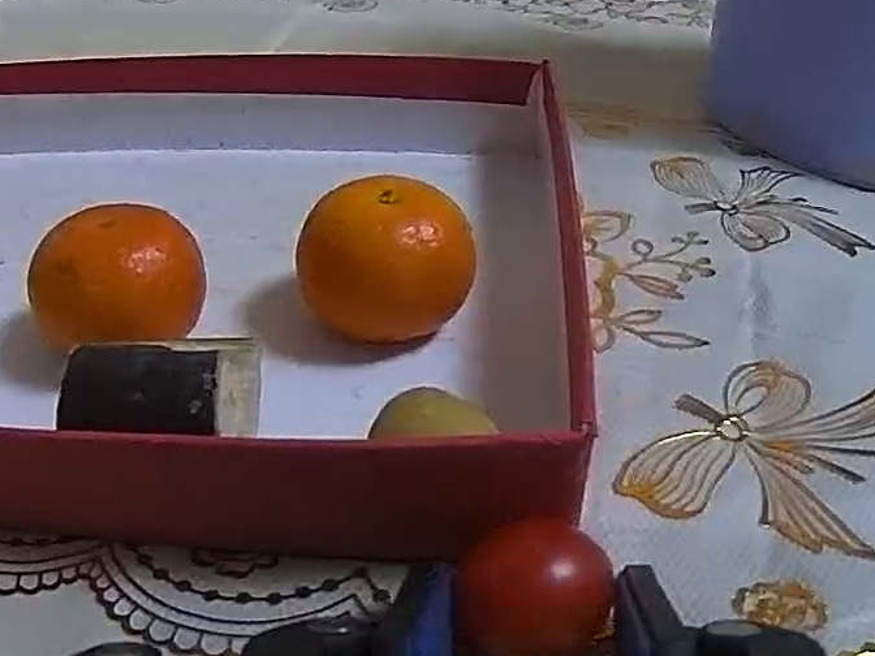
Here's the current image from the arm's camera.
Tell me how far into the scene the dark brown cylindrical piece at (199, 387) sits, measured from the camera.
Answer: 16.9 cm.
